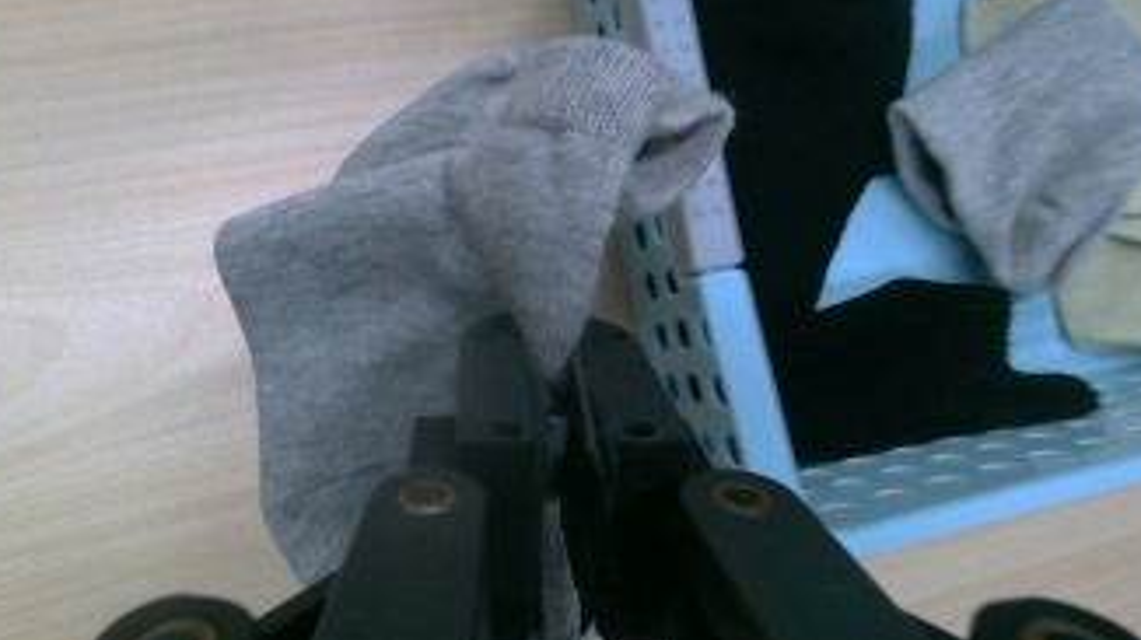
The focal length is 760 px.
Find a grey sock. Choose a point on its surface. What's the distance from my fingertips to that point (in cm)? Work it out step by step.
Where the fingertips would meet: at (534, 379), depth ≈ 11.4 cm
Grey sock: at (1027, 134), depth ≈ 23.9 cm
Ahead = object depth − fingertip depth = 23.9 − 11.4 = 12.5 cm
Right of the fingertips ≈ 16.8 cm
Down from the fingertips ≈ -6.9 cm
Distance = √(ahead² + right² + down²) = √(12.5² + 16.8² + (-6.9)²) = 22.0 cm
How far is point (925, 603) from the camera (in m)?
0.260
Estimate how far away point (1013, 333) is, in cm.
26.6
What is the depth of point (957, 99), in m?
0.242
